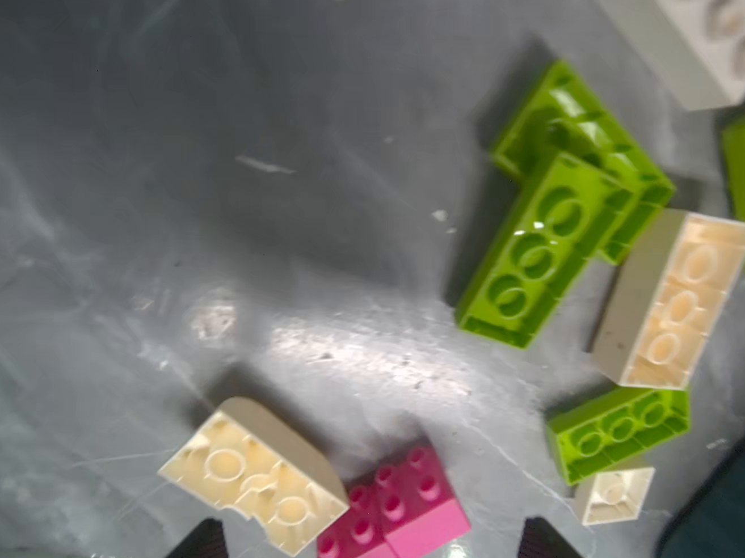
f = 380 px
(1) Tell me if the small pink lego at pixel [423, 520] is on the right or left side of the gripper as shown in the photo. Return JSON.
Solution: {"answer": "right"}
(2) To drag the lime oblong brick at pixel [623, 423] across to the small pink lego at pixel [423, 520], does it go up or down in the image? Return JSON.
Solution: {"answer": "down"}
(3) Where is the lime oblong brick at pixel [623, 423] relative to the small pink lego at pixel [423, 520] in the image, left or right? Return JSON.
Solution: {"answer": "right"}
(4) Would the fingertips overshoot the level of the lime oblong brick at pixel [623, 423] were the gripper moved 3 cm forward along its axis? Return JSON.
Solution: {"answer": false}
